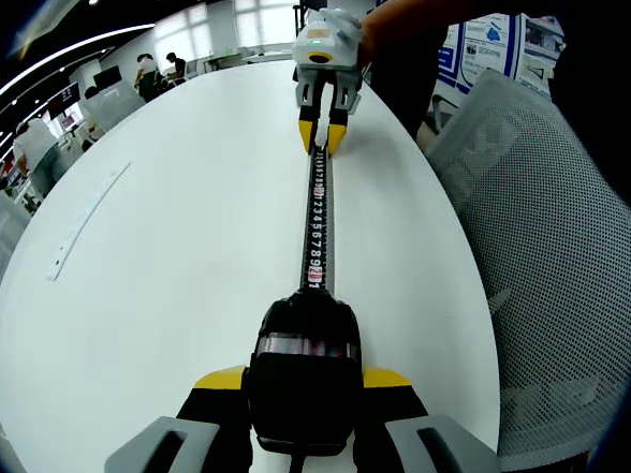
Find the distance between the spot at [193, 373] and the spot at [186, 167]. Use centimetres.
30.2 centimetres.
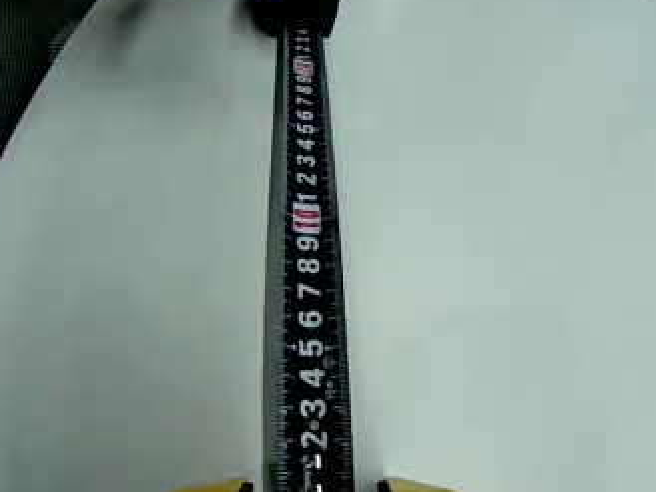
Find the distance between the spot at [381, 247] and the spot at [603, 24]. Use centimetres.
39.5 centimetres.
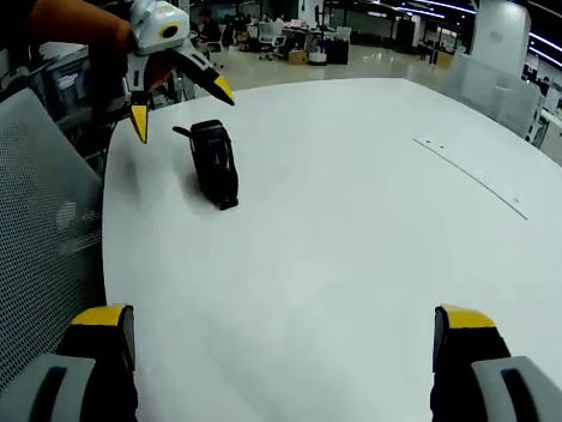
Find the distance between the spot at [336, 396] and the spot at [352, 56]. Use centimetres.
535.0 centimetres.
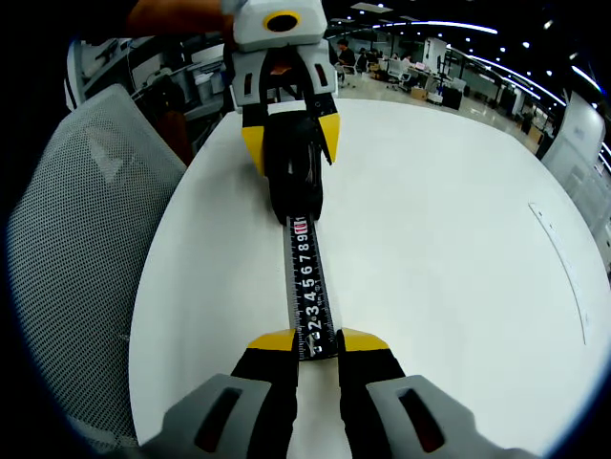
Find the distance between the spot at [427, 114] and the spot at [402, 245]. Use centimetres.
48.6 centimetres.
